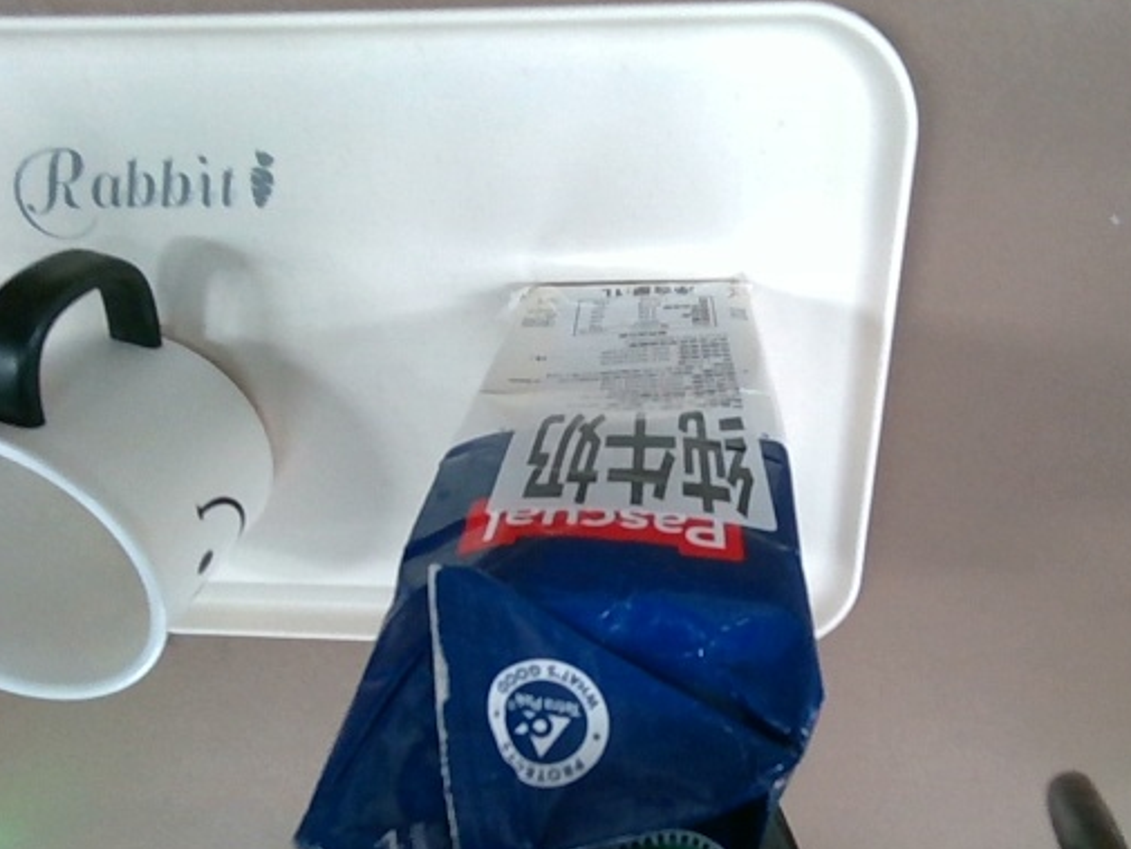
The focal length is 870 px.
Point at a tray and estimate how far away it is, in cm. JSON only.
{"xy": [337, 191], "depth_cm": 26.2}
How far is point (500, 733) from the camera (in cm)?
11.6
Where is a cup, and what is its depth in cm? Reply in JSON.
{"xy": [92, 505], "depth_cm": 22.5}
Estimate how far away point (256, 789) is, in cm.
42.0
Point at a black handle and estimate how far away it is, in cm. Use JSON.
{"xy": [19, 314], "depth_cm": 21.8}
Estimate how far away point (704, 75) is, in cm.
23.8
